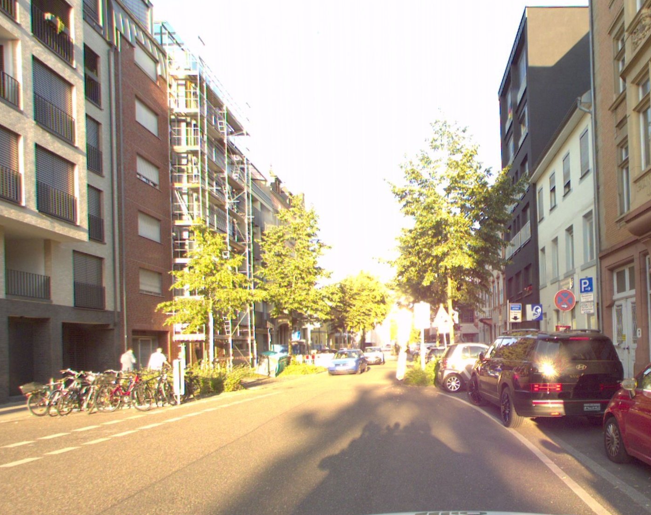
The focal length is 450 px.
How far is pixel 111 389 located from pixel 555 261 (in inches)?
723

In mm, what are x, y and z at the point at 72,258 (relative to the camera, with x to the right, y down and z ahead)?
(-9452, 294, 21252)

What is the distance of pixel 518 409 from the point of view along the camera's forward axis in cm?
663

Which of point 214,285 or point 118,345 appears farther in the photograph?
point 118,345

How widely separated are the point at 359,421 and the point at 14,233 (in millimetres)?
15643

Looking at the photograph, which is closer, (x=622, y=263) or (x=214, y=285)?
(x=622, y=263)

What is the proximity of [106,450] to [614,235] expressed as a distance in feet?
47.4

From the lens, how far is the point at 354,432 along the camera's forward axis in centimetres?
745

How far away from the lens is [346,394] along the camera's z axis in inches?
532

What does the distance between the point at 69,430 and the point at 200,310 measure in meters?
8.50

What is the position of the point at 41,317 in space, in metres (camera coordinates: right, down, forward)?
(-9.81, 2.39, 19.44)

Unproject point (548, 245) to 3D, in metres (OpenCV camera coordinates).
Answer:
(11.11, -0.79, 21.00)

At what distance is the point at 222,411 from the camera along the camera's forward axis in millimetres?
11773

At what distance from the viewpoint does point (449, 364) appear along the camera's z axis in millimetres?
13425

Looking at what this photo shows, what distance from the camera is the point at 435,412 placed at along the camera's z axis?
9194mm

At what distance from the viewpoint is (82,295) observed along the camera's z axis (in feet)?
70.5

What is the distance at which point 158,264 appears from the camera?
2690cm

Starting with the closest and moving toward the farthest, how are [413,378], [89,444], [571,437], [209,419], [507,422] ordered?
[571,437] → [507,422] → [89,444] → [209,419] → [413,378]

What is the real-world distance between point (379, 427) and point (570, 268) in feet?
47.7

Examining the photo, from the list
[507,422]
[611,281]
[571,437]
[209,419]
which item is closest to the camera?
[571,437]

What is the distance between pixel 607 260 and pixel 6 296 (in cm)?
2004

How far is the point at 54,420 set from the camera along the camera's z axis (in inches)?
501

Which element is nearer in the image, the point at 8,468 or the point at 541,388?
the point at 541,388
